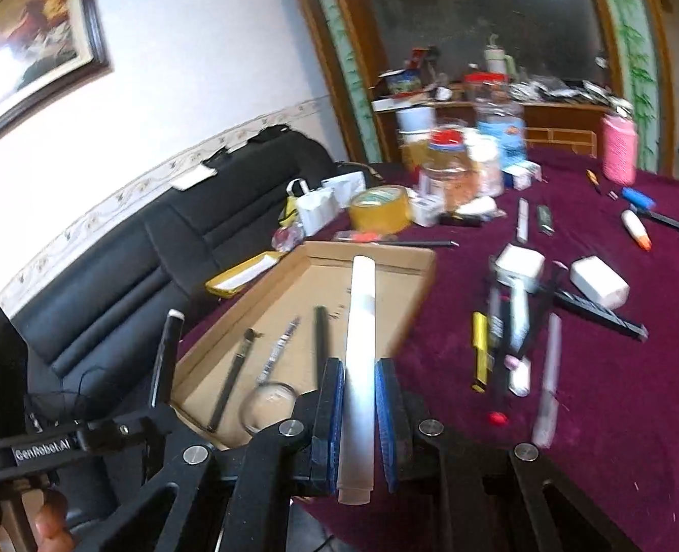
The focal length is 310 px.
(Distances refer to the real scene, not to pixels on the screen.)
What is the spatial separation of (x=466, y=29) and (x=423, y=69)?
33.5 cm

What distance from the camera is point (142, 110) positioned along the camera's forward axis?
3.531 feet

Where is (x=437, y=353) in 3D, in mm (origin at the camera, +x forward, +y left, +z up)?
(285, -95, -75)

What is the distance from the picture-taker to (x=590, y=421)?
0.554 ft

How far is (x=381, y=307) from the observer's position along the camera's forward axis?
1.170 feet

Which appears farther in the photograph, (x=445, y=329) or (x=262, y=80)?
(x=262, y=80)

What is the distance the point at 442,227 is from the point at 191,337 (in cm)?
42.7

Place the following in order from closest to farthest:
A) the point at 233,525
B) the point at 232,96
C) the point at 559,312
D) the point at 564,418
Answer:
the point at 233,525, the point at 564,418, the point at 559,312, the point at 232,96

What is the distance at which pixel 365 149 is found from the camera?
1.857 metres

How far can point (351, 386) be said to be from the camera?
0.393 feet

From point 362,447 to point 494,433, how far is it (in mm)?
160

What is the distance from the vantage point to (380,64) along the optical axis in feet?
4.645

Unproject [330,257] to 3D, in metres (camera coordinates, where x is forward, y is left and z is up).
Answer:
(0.459, 0.014, 0.027)

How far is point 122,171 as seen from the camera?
108.0 centimetres

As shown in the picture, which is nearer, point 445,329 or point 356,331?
point 356,331

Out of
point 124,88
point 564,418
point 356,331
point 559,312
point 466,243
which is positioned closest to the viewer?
point 356,331

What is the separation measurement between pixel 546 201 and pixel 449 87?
45.91 inches

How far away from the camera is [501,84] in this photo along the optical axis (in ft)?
1.494

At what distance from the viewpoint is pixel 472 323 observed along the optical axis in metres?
0.302

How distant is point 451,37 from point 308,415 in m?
1.716

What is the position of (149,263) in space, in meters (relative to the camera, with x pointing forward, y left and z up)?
(1.019, 0.720, 0.051)

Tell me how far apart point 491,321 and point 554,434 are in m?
0.129

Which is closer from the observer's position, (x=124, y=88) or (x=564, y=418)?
(x=564, y=418)
